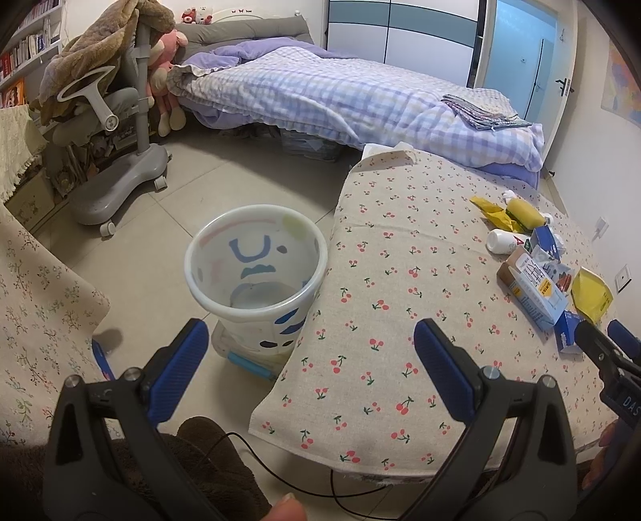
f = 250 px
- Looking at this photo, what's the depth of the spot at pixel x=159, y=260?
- About 0.668m
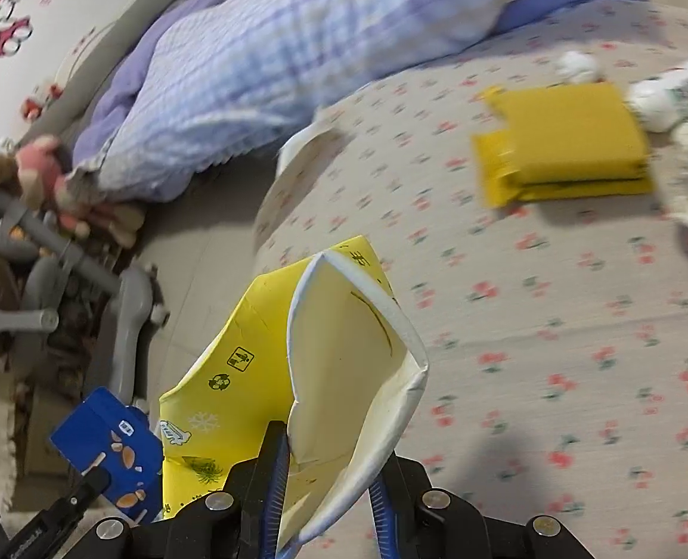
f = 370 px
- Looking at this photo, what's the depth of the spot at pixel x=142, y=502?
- About 0.223m
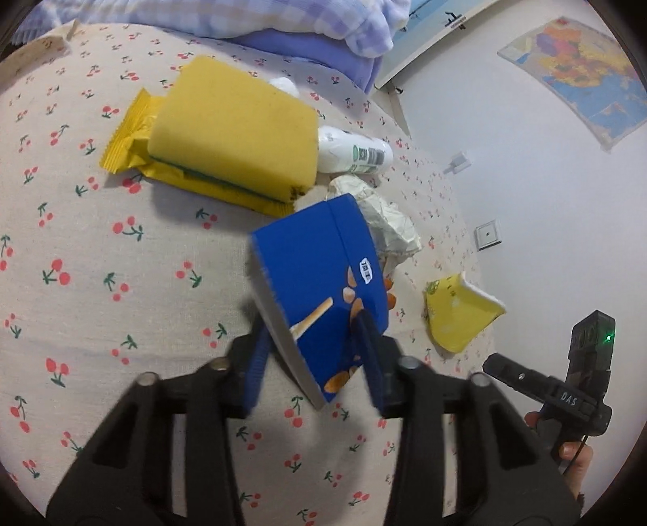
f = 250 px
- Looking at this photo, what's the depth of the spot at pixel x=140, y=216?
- About 0.103m
